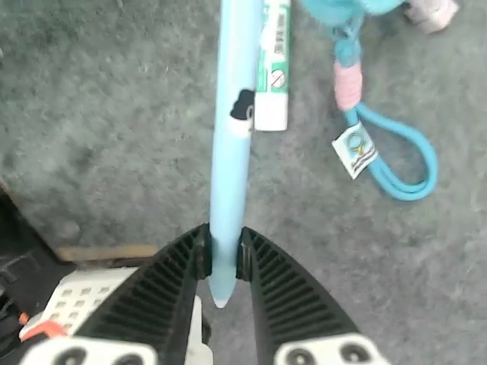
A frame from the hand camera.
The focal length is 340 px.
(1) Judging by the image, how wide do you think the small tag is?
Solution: Approx. 24 millimetres
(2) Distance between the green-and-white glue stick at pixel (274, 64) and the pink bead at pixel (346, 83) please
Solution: Approx. 45 millimetres
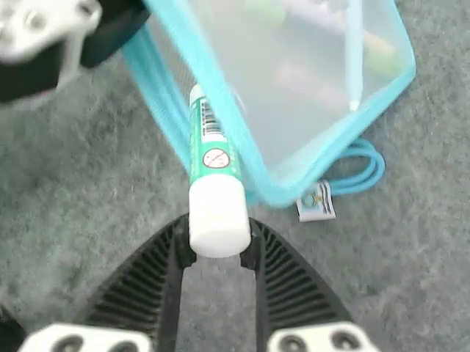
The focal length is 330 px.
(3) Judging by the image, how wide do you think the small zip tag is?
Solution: Approx. 28 millimetres
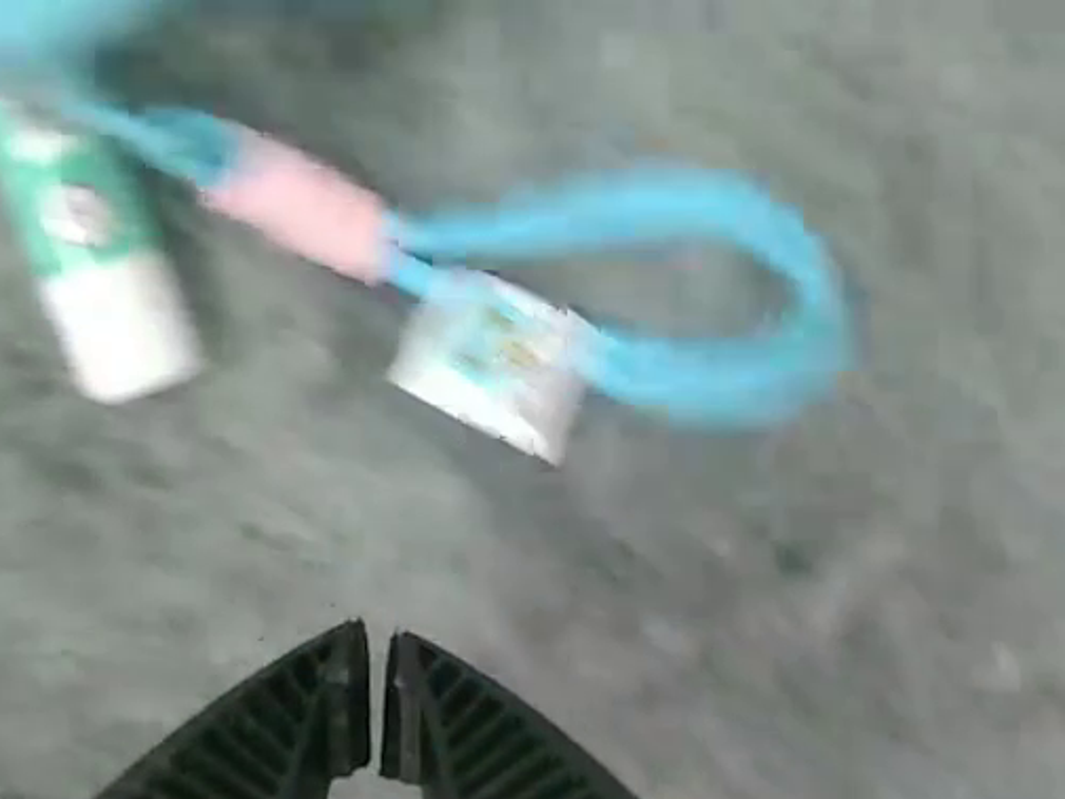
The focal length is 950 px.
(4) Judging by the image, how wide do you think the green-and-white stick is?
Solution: Approx. 22 millimetres
